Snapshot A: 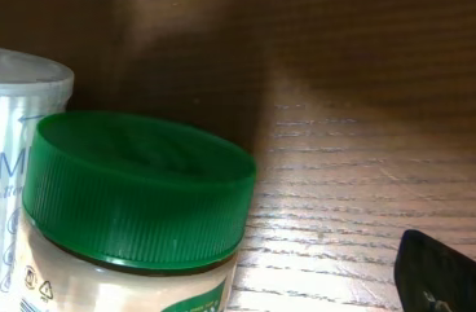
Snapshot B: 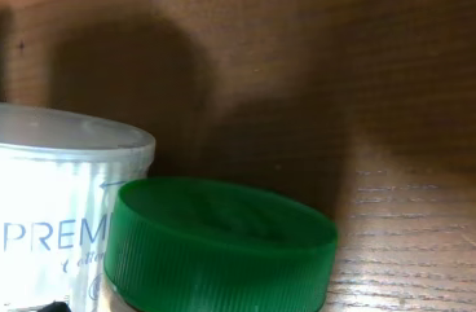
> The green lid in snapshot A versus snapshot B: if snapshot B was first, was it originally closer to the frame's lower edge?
yes
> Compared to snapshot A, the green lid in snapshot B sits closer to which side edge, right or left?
right
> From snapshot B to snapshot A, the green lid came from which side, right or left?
right
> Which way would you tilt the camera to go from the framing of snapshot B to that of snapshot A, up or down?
down
